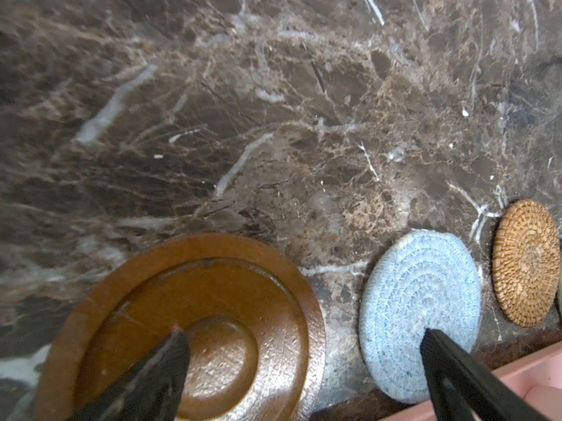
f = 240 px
[request] Estimate the straight-line distance from the gripper tips to the blue-grey crochet coaster at pixel x=424, y=288.
[reply] About 99 millimetres.
[request] how much further forward from the jaw tips to the brown wooden saucer-shaped coaster at pixel x=217, y=285
[reply] About 15 millimetres.
[request] alignment move for the brown wooden saucer-shaped coaster at pixel x=217, y=285?
[reply] 38 millimetres left, then 15 millimetres up.
